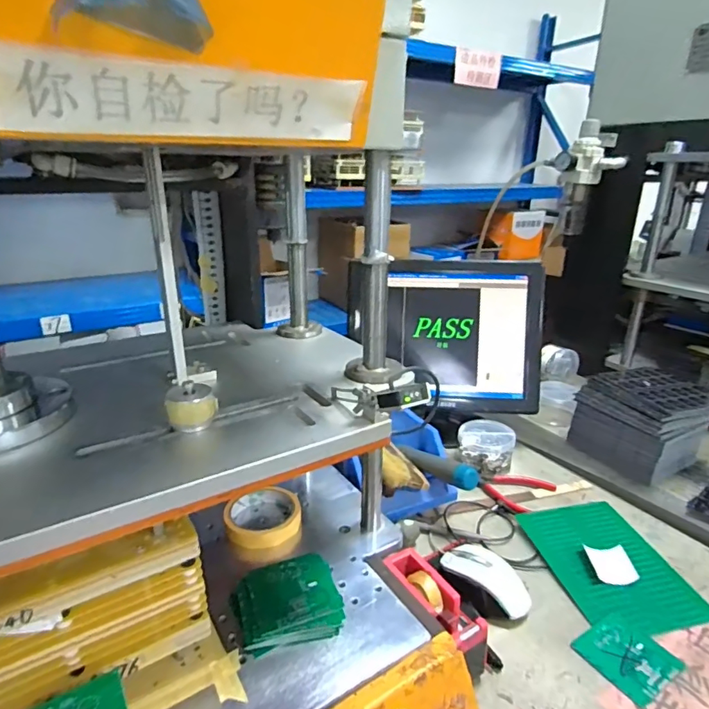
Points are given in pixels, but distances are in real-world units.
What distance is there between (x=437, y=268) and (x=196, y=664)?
722 mm

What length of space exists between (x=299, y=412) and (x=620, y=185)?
977 millimetres

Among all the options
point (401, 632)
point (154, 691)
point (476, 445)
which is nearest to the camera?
point (154, 691)

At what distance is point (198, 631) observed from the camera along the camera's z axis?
1.342 ft

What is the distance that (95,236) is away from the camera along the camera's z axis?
1591 mm

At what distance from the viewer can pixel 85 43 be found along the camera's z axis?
252 mm

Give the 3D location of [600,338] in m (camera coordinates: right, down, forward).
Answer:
(0.579, -0.037, 1.157)

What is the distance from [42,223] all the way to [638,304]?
1617mm

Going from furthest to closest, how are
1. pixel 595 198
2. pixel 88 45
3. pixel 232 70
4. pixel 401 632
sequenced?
pixel 595 198 > pixel 401 632 > pixel 232 70 > pixel 88 45

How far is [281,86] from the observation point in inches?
12.09

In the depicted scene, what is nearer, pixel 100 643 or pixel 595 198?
pixel 100 643

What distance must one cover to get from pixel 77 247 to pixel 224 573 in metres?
1.395

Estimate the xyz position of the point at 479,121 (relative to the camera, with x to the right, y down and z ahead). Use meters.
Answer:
(0.621, -1.152, 2.444)

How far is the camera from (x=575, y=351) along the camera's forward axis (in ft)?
3.877

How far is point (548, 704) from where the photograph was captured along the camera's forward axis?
0.482 m

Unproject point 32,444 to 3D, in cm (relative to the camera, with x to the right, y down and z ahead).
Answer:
(-26.1, 7.3, 40.0)

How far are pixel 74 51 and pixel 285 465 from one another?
0.291m

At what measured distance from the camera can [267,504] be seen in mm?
638

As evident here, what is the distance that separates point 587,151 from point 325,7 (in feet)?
3.030

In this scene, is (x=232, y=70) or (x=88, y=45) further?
(x=232, y=70)

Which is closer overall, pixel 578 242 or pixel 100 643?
pixel 100 643

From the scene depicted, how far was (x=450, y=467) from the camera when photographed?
68.6 centimetres

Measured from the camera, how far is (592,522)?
70.2cm
